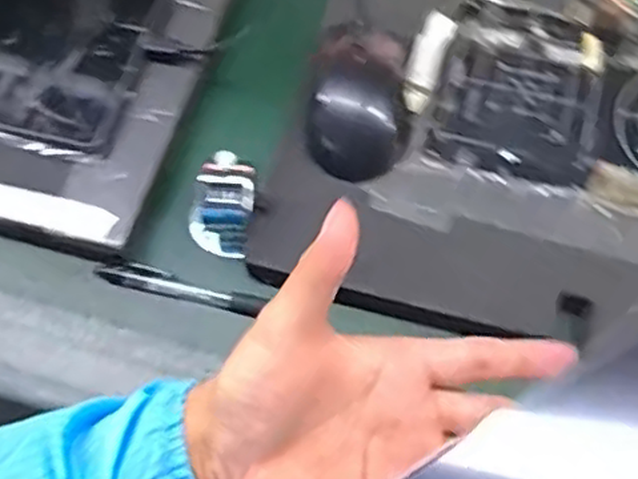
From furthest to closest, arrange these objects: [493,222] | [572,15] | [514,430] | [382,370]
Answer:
[514,430] → [572,15] → [493,222] → [382,370]

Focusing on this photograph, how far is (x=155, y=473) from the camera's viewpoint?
0.347 metres

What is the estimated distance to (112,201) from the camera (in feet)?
1.539

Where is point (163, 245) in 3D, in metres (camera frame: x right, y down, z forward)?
(-0.100, 0.004, 0.491)

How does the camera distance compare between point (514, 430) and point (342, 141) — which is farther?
point (514, 430)

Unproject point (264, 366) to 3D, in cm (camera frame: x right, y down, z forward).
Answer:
(-2.3, 5.4, 32.6)

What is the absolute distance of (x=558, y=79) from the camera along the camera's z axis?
498 mm

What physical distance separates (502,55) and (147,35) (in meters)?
0.235

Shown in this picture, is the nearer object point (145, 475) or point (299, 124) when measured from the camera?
point (145, 475)

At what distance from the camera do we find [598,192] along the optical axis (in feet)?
1.519

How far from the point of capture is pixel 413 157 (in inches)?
18.86

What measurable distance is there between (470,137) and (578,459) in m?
0.804

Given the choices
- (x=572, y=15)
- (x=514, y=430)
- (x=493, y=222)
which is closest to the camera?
(x=493, y=222)

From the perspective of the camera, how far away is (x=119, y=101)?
0.494 m

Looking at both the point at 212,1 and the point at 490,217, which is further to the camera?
the point at 212,1

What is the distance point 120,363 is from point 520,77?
0.313 metres

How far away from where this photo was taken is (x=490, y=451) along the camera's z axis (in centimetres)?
112.4

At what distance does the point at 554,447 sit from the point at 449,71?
2.657 feet

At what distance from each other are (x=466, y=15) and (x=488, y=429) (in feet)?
2.472

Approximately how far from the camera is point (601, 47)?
507 millimetres

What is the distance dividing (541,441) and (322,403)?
896 mm

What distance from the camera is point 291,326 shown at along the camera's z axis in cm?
32.1

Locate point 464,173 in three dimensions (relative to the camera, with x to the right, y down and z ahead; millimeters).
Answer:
(90, -41, 473)
